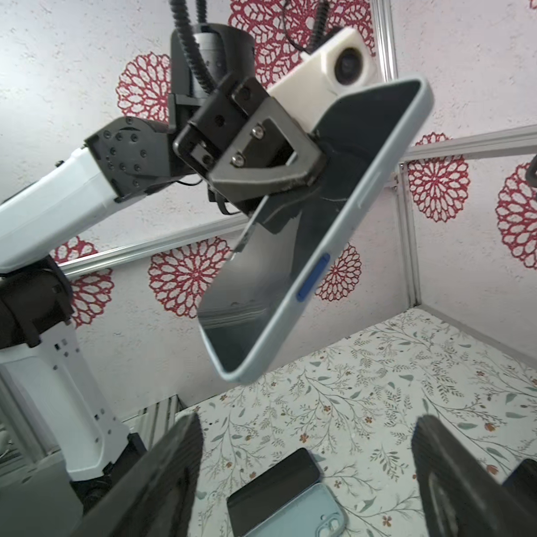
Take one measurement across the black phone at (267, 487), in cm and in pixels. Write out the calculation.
Real size ≈ 6.0 cm
Edge pixels: (259, 475), (281, 507)
Size in pixels = √((281 - 259)² + (507 - 475)²) = 39 px
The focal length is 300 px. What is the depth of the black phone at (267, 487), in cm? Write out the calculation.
Distance from the camera = focal length × real size / size in pixels = 300 × 6.0 / 39 = 46.2 cm
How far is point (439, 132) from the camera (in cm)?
71.0
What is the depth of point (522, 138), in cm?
51.7
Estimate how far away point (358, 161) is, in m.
0.131
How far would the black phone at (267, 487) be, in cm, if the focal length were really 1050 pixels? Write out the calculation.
Distance from the camera = focal length × real size / size in pixels = 1050 × 6.0 / 39 = 161.5 cm
